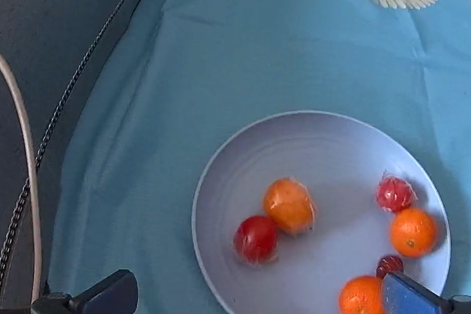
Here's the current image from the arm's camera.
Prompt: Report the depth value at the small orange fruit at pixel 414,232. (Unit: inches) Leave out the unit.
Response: 10

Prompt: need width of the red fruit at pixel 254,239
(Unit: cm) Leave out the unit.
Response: 3

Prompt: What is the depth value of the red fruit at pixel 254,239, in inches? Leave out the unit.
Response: 10

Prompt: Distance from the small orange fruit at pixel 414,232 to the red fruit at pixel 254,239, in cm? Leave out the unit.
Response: 12

